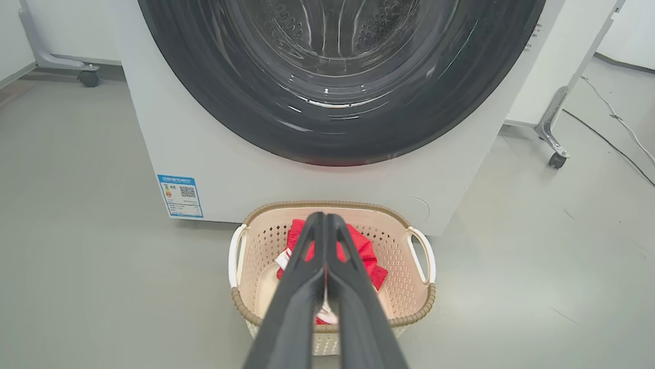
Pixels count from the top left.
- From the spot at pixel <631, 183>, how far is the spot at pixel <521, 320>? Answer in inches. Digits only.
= 33.3
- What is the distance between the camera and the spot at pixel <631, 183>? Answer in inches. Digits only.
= 39.1
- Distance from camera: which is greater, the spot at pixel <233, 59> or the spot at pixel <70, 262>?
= spot at pixel <70, 262>
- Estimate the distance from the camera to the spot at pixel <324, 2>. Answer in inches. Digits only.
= 15.7
